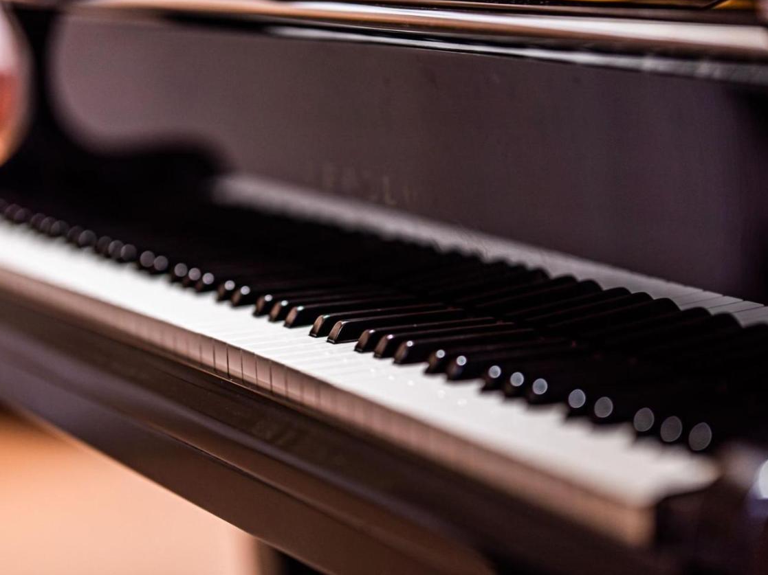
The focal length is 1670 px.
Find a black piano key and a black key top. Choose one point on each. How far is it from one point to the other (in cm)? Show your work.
Black piano key: pixel (555, 374), depth ≈ 81.1 cm
Black key top: pixel (476, 351), depth ≈ 85.5 cm
Offset across the image ≈ 3.6 cm
Depth offset = 85.5 - 81.1 = 4.4 cm
Distance = √(offset across the image² + depth offset²) = √(3.6² + 4.4²) = 5.7 cm
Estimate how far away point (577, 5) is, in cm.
87.2
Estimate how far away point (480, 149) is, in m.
1.003
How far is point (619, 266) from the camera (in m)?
0.930
